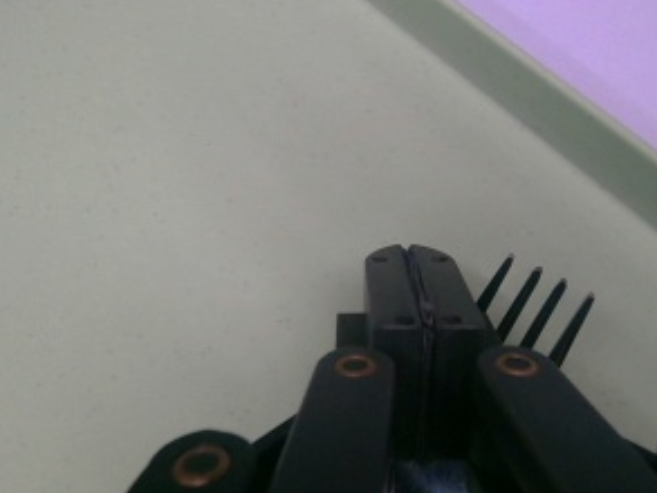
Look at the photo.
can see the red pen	false
